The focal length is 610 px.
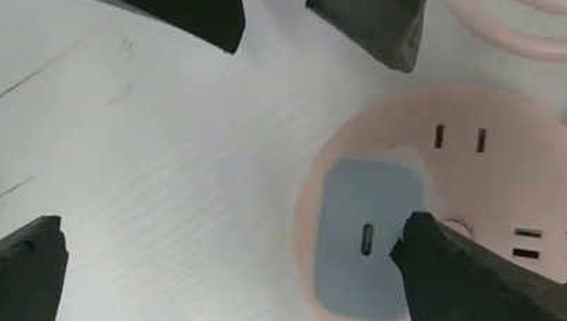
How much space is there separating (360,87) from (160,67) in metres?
0.08

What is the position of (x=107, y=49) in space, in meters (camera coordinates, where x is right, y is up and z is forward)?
(-0.073, 0.046, 0.243)

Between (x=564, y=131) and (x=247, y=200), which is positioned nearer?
(x=564, y=131)

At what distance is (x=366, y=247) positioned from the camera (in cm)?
19.7

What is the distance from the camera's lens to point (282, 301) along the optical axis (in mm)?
225

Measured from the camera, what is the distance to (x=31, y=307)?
0.12 metres

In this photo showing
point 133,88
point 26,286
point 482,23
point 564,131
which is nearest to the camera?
point 26,286

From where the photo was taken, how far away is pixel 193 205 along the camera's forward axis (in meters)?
0.23

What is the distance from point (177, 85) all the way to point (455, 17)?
10.6 cm

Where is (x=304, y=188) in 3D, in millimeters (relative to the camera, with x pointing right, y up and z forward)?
(7, -9, 222)

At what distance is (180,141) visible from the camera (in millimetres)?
235

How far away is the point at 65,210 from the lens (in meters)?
0.24

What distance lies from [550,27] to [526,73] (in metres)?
0.02

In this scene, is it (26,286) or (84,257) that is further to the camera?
(84,257)

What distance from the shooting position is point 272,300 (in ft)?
0.74

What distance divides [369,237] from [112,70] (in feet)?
0.40

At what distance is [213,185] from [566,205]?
0.12 m

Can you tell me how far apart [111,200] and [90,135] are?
28 millimetres

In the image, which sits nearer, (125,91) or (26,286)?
(26,286)

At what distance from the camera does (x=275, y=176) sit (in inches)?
8.93

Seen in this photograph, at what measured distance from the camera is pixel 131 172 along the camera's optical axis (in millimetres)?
238

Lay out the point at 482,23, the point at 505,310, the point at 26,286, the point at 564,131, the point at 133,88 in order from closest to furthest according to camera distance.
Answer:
the point at 505,310, the point at 26,286, the point at 564,131, the point at 482,23, the point at 133,88

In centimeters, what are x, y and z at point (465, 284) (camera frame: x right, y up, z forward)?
(3.2, -2.2, 11.0)
